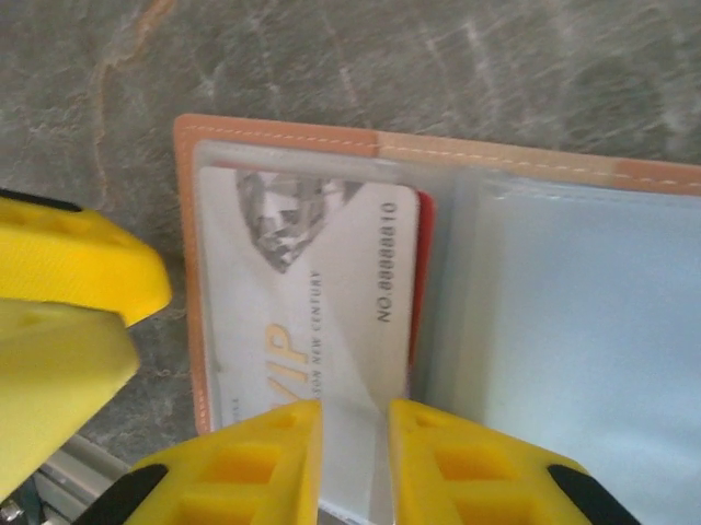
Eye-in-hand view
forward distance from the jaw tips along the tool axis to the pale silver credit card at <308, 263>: 0.018 metres
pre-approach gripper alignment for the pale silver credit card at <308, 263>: 0.011 metres left / 0.030 metres up
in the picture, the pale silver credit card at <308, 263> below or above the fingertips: above
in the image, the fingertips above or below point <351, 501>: above
